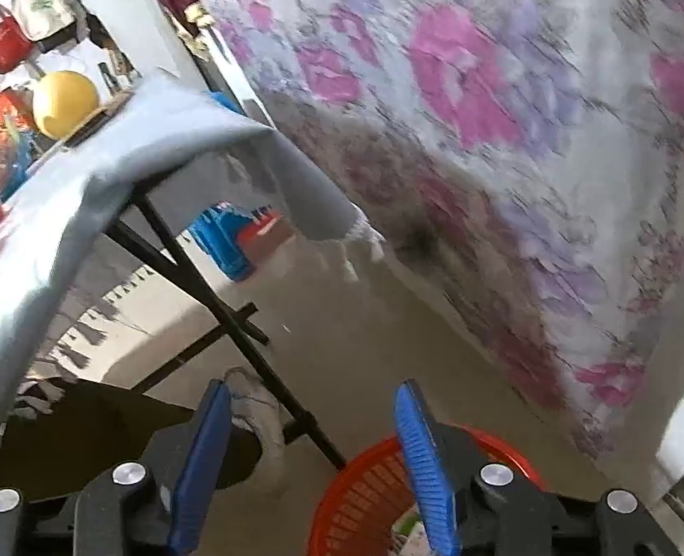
Compare the spot at column 680, row 398 with the spot at column 344, row 128: which one is closer to the camera?
spot at column 680, row 398

What's the depth of the spot at column 592, row 342 in this frame (cm)? Just the number.
25.8

quick q: the spot at column 291, row 60 farther from cam than the spot at column 621, row 527? Reply YES or NO.
YES

Find which of the spot at column 311, row 113 and the spot at column 178, row 13 lies farther from the camera.
spot at column 178, row 13

Based on this photo, what's the distance between the spot at column 592, row 342 and the spot at column 680, row 398 (cm)? Just the number.
18.6

Determine the distance from the spot at column 621, row 527 to the spot at column 291, row 60. [cm] Just the number.
59.6

